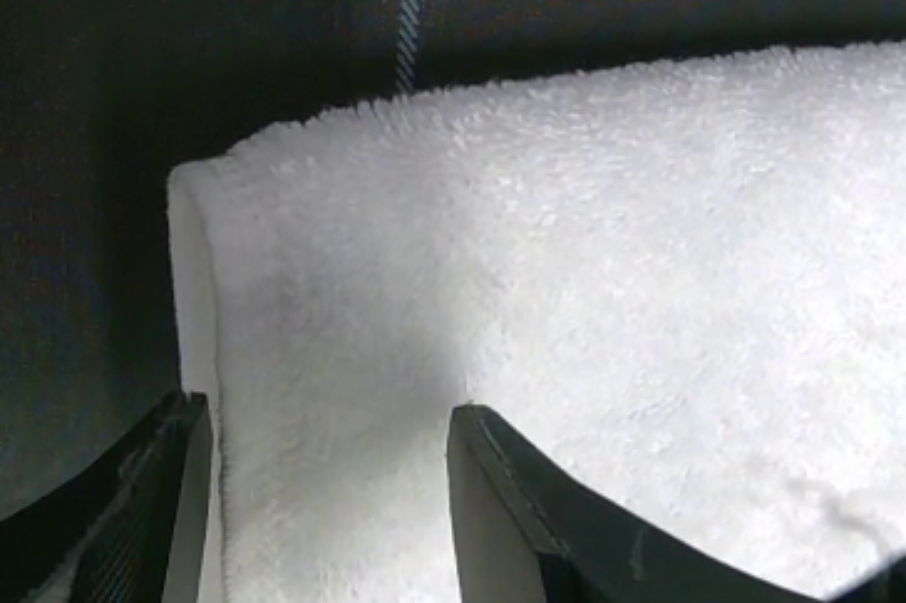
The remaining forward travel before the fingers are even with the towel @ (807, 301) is 0.03 meters.
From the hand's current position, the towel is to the right.
